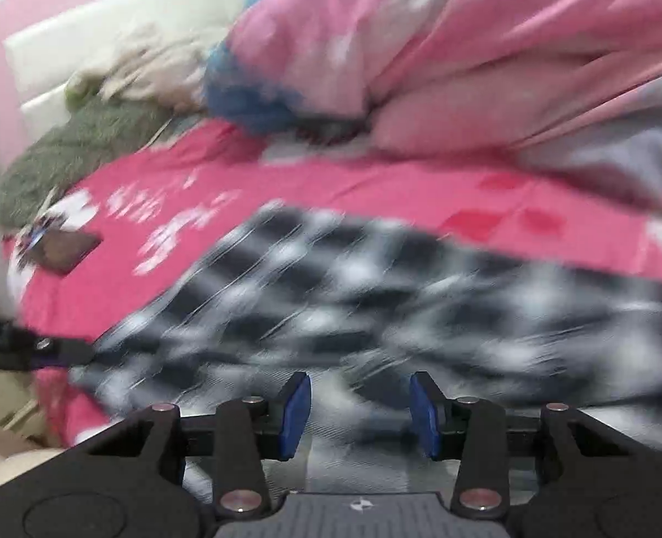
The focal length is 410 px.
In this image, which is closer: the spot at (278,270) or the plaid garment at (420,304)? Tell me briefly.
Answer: That would be the plaid garment at (420,304).
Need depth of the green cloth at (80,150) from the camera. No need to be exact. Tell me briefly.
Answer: Maybe 71cm.
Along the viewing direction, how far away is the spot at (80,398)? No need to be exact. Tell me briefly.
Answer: I'd estimate 25cm.
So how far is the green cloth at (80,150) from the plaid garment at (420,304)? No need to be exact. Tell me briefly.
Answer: ~79cm
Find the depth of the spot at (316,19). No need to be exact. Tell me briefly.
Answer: It's about 42cm away.
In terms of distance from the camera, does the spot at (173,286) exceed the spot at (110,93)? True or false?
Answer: False.
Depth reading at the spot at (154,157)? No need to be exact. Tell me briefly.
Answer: Its depth is about 73cm.
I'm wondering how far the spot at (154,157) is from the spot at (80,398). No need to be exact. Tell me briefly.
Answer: They're about 59cm apart.
